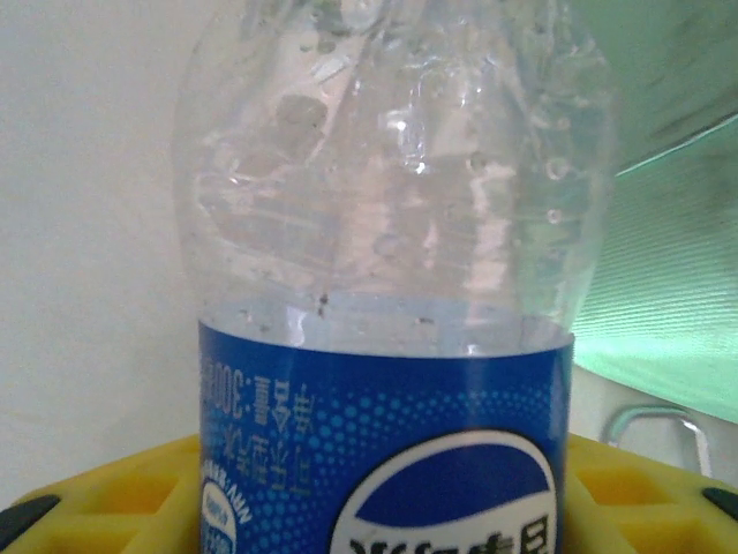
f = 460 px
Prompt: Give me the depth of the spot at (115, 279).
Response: about 12.0 cm

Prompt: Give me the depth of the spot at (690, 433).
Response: about 18.0 cm

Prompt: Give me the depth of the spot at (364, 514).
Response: about 4.9 cm

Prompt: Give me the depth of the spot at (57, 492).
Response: about 6.5 cm

